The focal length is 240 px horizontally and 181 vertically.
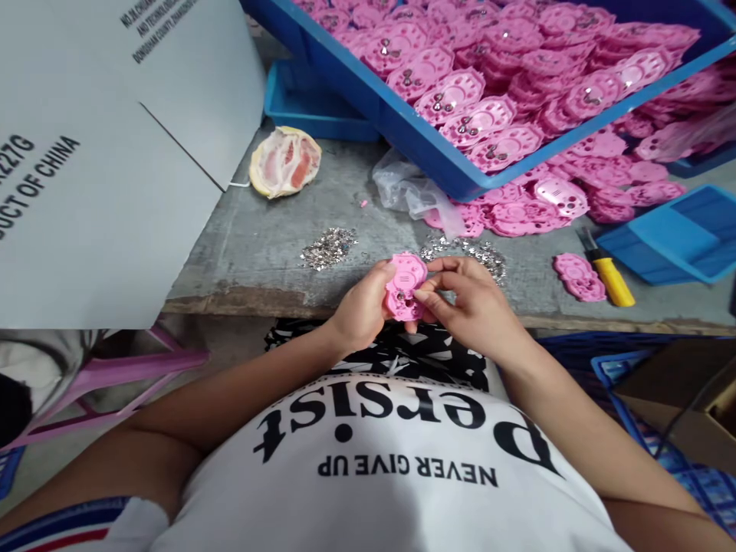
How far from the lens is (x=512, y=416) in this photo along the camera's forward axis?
0.193 m

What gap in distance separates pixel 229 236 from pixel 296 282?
5.68 inches

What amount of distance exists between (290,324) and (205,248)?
211 millimetres

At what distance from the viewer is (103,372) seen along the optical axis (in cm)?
58.7

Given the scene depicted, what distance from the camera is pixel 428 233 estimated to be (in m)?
0.380

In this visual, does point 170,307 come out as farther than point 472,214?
No

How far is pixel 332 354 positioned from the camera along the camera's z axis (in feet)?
0.730

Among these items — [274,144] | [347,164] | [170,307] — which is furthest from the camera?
[347,164]

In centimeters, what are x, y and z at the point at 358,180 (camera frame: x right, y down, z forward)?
(-1.6, -21.4, 40.8)

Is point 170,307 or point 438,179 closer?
point 170,307

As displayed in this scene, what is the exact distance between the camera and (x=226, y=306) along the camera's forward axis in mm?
318

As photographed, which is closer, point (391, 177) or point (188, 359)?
point (391, 177)

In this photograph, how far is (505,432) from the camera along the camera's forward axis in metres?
0.178

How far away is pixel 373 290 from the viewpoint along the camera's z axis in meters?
0.216

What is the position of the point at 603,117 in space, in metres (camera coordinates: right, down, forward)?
(0.279, -0.248, 0.296)

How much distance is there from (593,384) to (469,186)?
738 millimetres

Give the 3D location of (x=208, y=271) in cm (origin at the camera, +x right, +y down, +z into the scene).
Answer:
(-22.6, -0.9, 33.5)

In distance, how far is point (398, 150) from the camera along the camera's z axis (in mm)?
373

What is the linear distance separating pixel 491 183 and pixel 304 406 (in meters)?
0.356

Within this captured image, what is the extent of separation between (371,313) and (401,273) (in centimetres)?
8.0

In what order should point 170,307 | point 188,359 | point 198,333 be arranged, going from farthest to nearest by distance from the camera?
point 198,333 > point 188,359 > point 170,307

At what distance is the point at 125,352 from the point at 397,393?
4.053 ft

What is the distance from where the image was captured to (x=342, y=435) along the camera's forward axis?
0.156 metres
